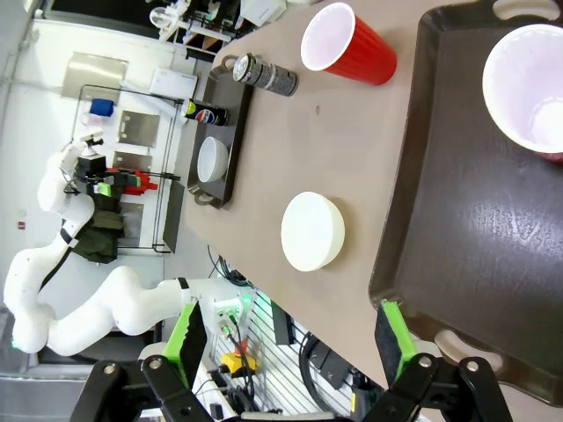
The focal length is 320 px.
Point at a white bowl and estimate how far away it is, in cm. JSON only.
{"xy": [214, 153], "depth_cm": 73.9}
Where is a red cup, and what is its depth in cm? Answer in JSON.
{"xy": [350, 48], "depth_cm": 32.2}
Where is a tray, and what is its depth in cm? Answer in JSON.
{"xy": [470, 255], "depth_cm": 29.4}
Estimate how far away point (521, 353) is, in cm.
23.1
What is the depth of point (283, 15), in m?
2.31
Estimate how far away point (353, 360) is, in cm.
41.7
